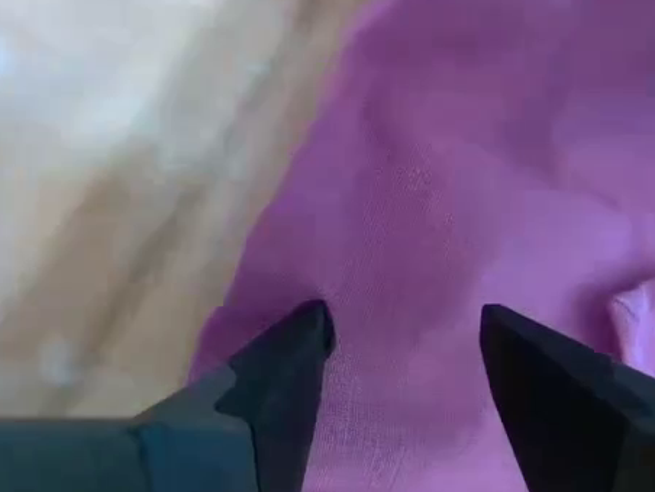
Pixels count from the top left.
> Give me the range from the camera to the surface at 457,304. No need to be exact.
The surface at 457,304 sits about 0.12 m away.
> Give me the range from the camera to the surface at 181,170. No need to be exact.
The surface at 181,170 sits about 0.08 m away.
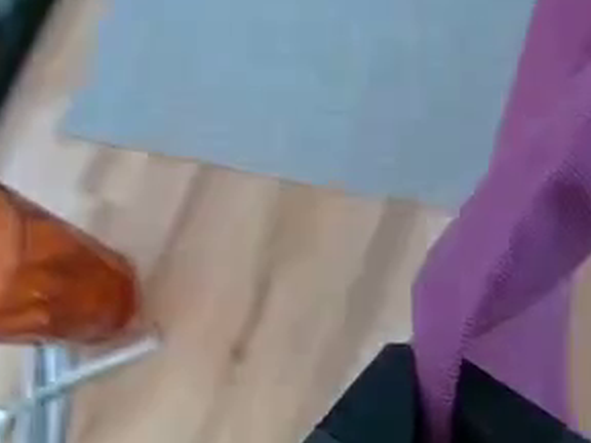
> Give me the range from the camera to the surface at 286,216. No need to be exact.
The surface at 286,216 sits about 0.41 m away.
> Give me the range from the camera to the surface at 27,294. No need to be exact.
The surface at 27,294 sits about 0.36 m away.
